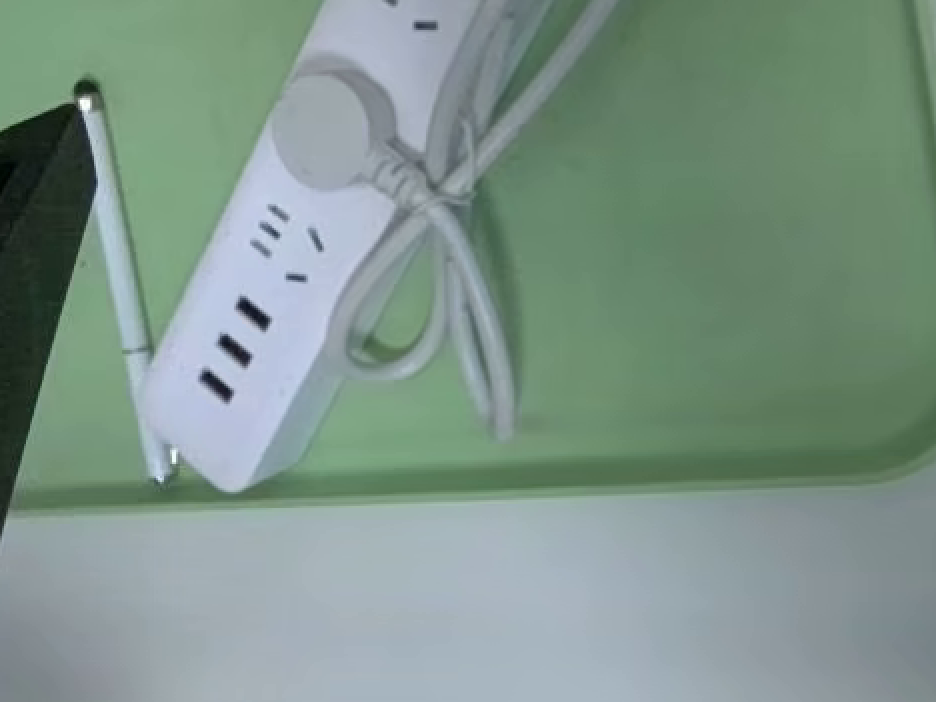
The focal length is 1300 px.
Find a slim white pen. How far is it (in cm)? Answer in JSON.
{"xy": [133, 307], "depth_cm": 44.4}
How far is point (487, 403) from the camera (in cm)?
38.2
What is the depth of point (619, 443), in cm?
37.5
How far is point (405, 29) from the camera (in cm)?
35.1
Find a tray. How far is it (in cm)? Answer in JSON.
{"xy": [721, 197], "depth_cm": 35.2}
